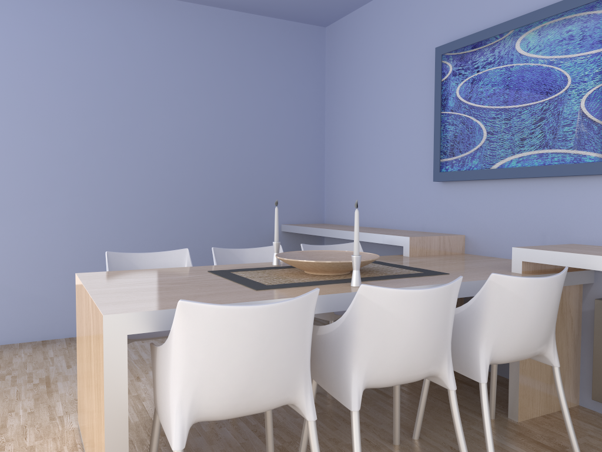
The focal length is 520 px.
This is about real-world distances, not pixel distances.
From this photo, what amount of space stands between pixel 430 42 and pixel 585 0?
4.00ft

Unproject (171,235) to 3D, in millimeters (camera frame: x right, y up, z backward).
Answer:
(-1076, -76, -4345)

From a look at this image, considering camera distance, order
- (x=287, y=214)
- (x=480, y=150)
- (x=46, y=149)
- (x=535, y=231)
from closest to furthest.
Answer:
1. (x=535, y=231)
2. (x=480, y=150)
3. (x=46, y=149)
4. (x=287, y=214)

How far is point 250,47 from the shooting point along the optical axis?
4.59 metres

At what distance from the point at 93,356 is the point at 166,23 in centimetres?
325

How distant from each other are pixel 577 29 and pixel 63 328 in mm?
3907

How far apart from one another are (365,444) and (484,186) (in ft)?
5.83

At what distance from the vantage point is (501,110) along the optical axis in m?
3.05

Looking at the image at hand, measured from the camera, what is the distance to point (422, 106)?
12.3 feet

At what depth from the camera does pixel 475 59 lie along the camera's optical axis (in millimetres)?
3215

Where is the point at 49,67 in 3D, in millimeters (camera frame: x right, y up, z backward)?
(-1864, 1171, -3866)

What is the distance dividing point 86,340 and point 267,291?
74 cm

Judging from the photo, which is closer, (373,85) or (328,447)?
(328,447)

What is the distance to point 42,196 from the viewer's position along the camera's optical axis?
3.88 meters

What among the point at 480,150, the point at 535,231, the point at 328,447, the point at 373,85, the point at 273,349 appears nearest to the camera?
the point at 273,349

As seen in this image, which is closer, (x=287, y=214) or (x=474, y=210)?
(x=474, y=210)

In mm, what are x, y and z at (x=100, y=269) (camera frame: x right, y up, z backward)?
(-1577, -344, -4095)

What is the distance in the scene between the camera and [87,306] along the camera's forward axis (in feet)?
6.45

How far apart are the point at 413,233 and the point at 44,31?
3.06 metres

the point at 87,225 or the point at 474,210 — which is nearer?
the point at 474,210

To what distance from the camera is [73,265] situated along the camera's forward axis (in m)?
4.00

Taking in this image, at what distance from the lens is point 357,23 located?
4461mm

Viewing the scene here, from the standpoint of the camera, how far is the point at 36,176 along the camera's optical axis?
3.86 metres
